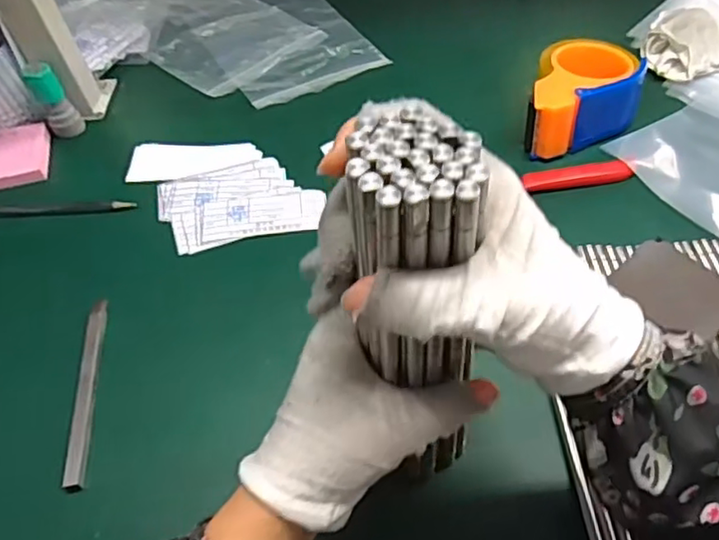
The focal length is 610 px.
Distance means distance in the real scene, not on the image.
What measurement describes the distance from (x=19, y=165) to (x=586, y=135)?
0.489 metres

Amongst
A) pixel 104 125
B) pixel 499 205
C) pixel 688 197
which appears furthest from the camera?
pixel 104 125

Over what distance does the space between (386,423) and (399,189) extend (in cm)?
12.1

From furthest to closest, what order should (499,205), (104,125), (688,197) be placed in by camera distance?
(104,125) > (688,197) > (499,205)

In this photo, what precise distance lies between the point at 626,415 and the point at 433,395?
85 mm

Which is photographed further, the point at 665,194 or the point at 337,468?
the point at 665,194

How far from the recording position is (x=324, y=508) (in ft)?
0.907

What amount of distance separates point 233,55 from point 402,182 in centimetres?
53.5

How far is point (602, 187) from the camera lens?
0.505 meters

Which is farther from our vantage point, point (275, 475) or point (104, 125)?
point (104, 125)

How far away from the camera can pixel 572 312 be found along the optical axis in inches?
8.58

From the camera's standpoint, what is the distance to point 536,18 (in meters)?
0.859

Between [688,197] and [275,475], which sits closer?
[275,475]

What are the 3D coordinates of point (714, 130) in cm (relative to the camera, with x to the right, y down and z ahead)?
(34.8, -13.6, 53.8)

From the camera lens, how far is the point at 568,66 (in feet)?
1.773

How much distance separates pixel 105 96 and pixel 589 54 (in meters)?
0.461

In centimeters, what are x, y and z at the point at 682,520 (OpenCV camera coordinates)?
(12.4, 9.7, 21.9)

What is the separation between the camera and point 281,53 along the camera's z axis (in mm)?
662

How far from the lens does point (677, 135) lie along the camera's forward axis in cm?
53.8

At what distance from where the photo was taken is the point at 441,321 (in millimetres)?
202

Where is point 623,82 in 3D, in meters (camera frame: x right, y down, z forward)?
(0.242, -0.172, 0.518)

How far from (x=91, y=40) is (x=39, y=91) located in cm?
11.2

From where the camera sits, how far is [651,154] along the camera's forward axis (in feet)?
1.729
